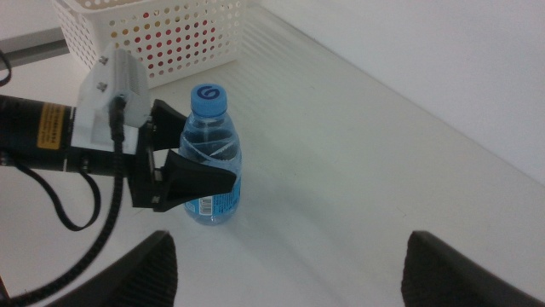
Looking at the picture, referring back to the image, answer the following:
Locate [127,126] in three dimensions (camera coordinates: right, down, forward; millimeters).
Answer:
(-118, -22, 315)

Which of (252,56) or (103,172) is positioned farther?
(252,56)

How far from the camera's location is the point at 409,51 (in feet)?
2.056

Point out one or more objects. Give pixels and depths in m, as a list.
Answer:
- dustbin (162,34): 0.552 m
- bottle (213,162): 0.355 m

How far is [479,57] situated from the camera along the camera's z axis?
1.784 feet

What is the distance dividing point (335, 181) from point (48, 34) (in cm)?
57.2

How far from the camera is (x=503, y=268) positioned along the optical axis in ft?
1.431

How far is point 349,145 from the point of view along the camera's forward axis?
568 mm

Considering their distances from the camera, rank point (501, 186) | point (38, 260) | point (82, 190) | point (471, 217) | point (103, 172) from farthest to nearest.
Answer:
point (501, 186) → point (471, 217) → point (82, 190) → point (38, 260) → point (103, 172)

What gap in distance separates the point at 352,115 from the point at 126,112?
1.348 feet

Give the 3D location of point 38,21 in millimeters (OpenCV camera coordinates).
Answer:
(-422, -238, 698)

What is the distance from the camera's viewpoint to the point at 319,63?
0.727m

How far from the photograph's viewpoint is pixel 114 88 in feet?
0.905

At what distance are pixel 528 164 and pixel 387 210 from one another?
0.774 ft

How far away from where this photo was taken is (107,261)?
39.5 centimetres

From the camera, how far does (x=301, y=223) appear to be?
0.456m

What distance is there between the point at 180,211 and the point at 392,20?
0.451m

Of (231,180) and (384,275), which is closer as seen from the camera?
(231,180)
